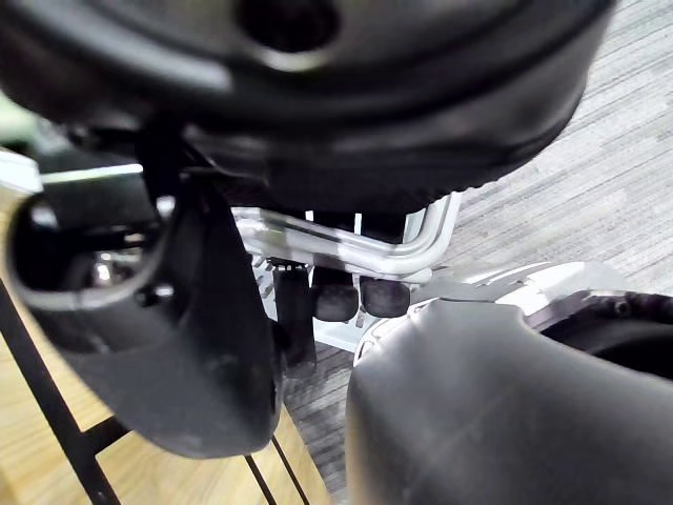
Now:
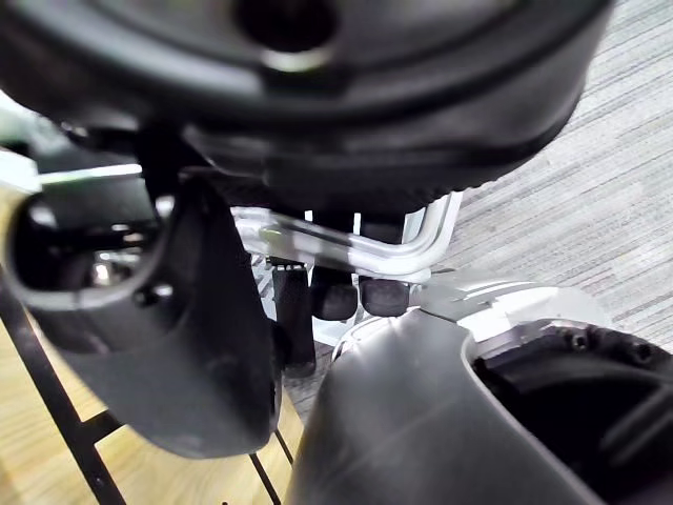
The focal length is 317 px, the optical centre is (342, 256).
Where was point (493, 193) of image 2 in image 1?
[485, 199]
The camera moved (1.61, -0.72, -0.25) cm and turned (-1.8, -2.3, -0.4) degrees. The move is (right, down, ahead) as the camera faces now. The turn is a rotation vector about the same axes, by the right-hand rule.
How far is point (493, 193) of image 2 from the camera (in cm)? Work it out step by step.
In image 1: (485, 199)
Lens distortion: small
Without the rotation = (485, 199) rotated by (1.8, 2.3, 0.4) degrees = (502, 189)
Disparity in x = 502 − 493 = 9 px, too small to triangulate
Depth ≈ 64.5 cm
